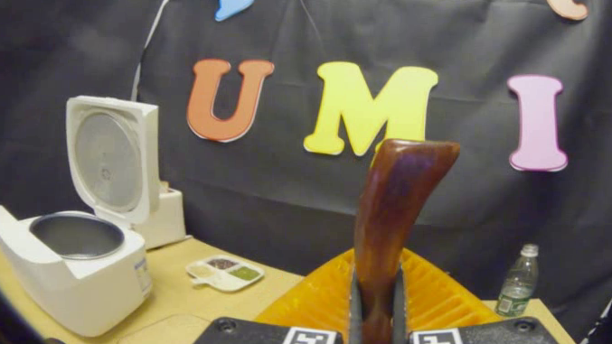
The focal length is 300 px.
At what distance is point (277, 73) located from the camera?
0.845 meters

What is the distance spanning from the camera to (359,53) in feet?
2.523

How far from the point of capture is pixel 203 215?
909mm

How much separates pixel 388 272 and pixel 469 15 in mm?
896

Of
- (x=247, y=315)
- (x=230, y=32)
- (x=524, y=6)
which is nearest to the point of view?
(x=247, y=315)

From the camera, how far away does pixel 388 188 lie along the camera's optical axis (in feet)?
0.290

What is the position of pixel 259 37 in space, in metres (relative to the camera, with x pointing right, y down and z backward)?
(-0.175, -0.490, -0.863)

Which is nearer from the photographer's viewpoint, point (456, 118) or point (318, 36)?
point (456, 118)

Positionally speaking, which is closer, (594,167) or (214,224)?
(594,167)

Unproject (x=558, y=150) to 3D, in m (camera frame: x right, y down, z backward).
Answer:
(0.657, -0.044, -0.555)

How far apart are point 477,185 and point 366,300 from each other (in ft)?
2.248

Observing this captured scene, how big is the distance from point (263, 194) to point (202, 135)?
0.995ft

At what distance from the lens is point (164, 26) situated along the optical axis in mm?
948

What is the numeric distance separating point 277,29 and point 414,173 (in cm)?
92.7

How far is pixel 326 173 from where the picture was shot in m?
0.796

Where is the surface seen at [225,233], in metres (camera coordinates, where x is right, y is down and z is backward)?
(-0.262, 0.223, -0.890)

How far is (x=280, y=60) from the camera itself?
2.762ft

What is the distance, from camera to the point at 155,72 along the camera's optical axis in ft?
3.136

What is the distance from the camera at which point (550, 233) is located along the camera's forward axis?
0.577 meters

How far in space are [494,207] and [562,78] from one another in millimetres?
479

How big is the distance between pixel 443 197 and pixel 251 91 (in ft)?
2.160

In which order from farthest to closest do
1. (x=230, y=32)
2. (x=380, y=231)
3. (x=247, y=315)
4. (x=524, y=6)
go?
1. (x=230, y=32)
2. (x=524, y=6)
3. (x=247, y=315)
4. (x=380, y=231)

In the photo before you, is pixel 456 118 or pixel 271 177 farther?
pixel 271 177
